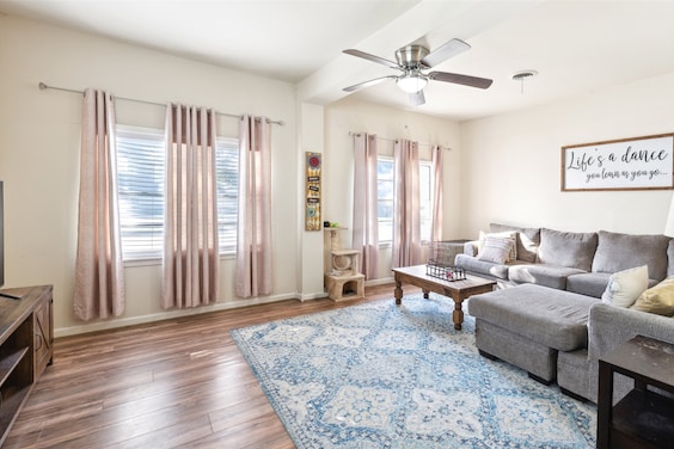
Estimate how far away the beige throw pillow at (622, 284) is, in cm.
211.5
